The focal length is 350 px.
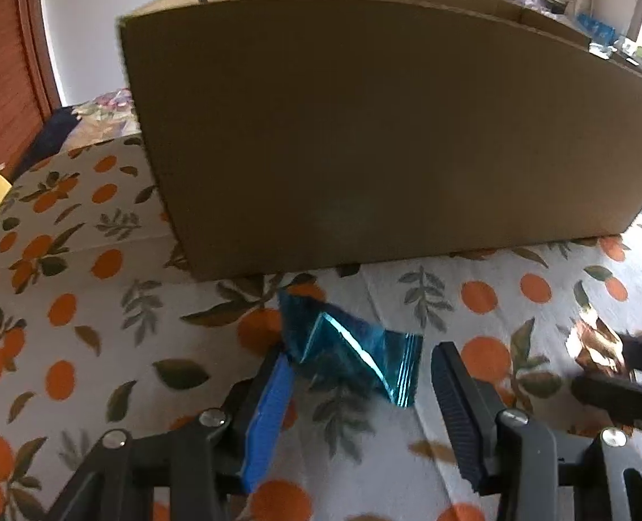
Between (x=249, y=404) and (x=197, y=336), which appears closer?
(x=249, y=404)

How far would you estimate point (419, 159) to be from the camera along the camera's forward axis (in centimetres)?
12.1

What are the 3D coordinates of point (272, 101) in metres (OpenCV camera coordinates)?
(-0.015, -0.047, 0.095)

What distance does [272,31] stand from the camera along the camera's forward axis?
0.078 meters

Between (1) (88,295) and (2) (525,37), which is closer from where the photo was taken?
(2) (525,37)

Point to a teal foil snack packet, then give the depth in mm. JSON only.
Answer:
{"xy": [352, 348], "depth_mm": 120}

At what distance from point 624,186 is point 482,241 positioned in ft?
0.351

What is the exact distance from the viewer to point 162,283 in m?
0.161

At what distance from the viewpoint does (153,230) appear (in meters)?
0.184

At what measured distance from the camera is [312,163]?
11.7 cm

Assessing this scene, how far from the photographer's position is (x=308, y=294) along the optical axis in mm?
159

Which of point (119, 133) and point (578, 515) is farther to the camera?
point (119, 133)

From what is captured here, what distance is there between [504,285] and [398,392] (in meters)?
0.087

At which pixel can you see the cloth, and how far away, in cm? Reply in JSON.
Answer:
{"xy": [72, 317], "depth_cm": 14.4}

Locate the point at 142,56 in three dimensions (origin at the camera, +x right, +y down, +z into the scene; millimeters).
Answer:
(-52, -56, 76)

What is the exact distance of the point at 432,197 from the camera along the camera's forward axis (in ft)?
0.454

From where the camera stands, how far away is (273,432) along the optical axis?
9.0 centimetres

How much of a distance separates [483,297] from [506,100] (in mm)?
97

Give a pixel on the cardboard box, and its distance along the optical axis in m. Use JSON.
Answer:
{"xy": [394, 136], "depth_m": 0.112}
